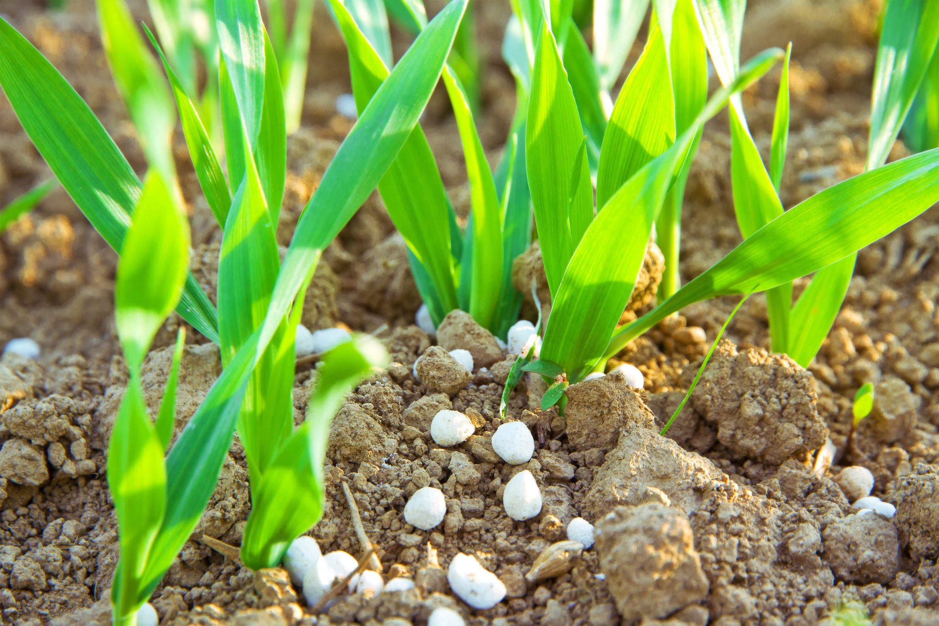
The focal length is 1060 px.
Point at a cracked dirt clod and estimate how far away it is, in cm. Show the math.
Location: (759, 403)
Endpoints: (693, 366), (820, 445)
Apparent size = √((820 − 693)² + (445 − 366)²) = 150 px
True size ≈ 1.7 cm
Depth = focal length × true size / apparent size = 1060 × 1.7 / 150 = 12.0 cm
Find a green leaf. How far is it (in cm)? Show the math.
Location: (552, 155)
Endpoints: (544, 24), (552, 298)
Apparent size = √((552 − 544)² + (298 − 24)²) = 274 px
True size ≈ 3.0 cm
Depth = focal length × true size / apparent size = 1060 × 3.0 / 274 = 11.6 cm
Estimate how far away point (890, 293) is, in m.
0.150
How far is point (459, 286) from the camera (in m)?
0.136
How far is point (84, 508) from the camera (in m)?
0.118
